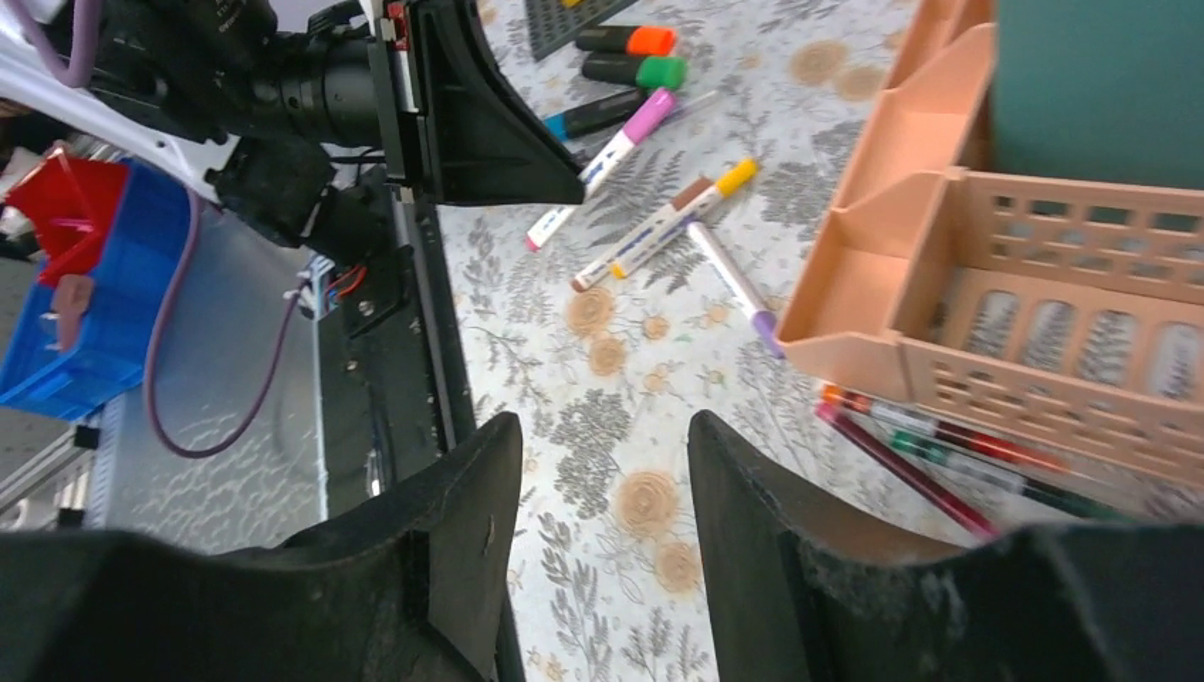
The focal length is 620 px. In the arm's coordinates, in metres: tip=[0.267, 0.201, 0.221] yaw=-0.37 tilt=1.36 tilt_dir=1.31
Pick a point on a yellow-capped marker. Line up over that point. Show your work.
Yellow-capped marker: at (737, 176)
Going straight down, the gripper lands at: (806, 541)
Error right in the image ~ -0.008 m
Error up in the image ~ 0.237 m
Image right, in the arm's axes = (cos(yaw), sin(yaw)) = (cos(-0.37), sin(-0.37)) = (0.932, -0.362)
Image up, in the arm's axes = (-sin(yaw), cos(yaw)) = (0.362, 0.932)
Move = error right * image right + error up * image up = -0.008 * (0.932, -0.362) + 0.237 * (0.362, 0.932) = (0.078, 0.224) m
New position = tip + move = (0.267, 0.201) + (0.078, 0.224) = (0.345, 0.425) m
Distance to move = sqrt(0.078**2 + 0.224**2) = 0.237 m
Already lined up (within 0.02 m)? 0.237 >= 0.02, so no
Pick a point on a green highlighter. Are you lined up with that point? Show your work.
Green highlighter: at (629, 70)
Going straight down, the gripper lands at: (806, 541)
Error right in the image ~ -0.084 m
Error up in the image ~ 0.376 m
Image right, in the arm's axes = (cos(yaw), sin(yaw)) = (cos(-0.37), sin(-0.37)) = (0.932, -0.362)
Image up, in the arm's axes = (-sin(yaw), cos(yaw)) = (0.362, 0.932)
Move = error right * image right + error up * image up = -0.084 * (0.932, -0.362) + 0.376 * (0.362, 0.932) = (0.058, 0.381) m
New position = tip + move = (0.267, 0.201) + (0.058, 0.381) = (0.325, 0.582) m
Distance to move = sqrt(0.058**2 + 0.381**2) = 0.385 m
Lined up (within 0.02 m)? 0.385 >= 0.02, so no
